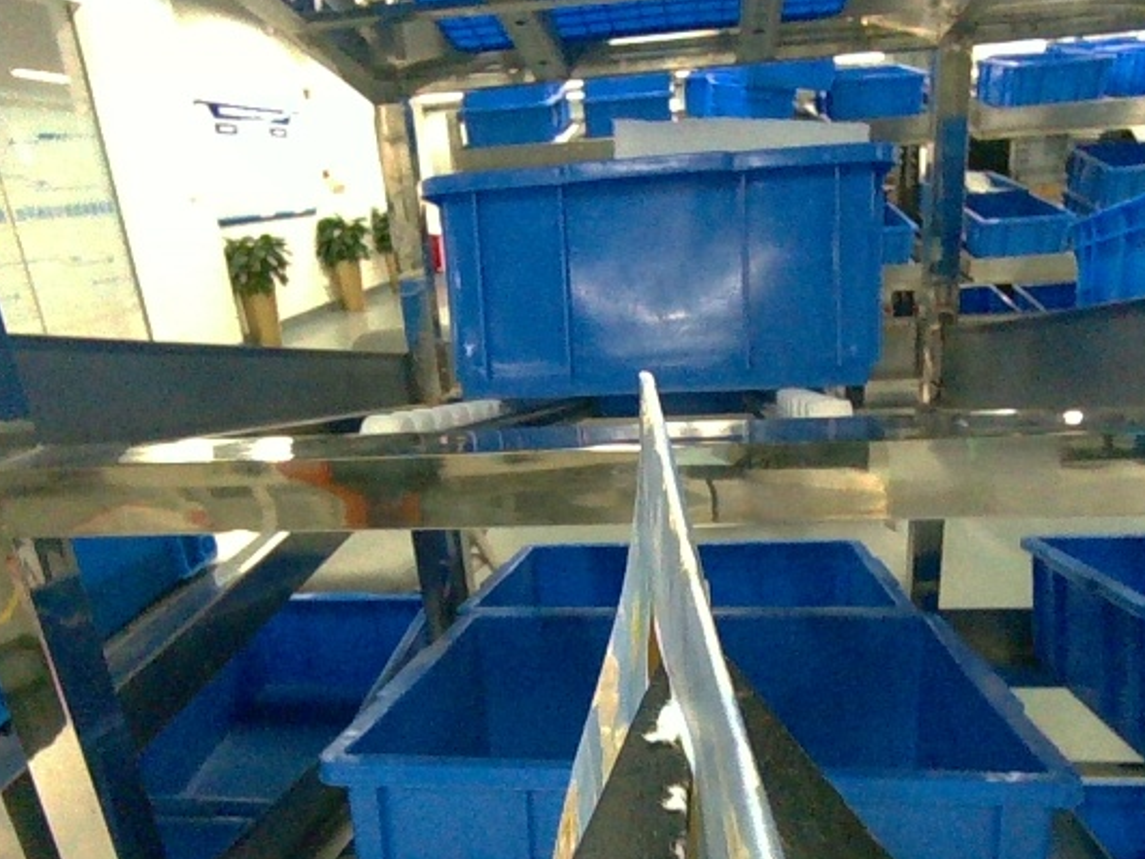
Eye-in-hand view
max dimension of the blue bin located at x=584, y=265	0.33 metres
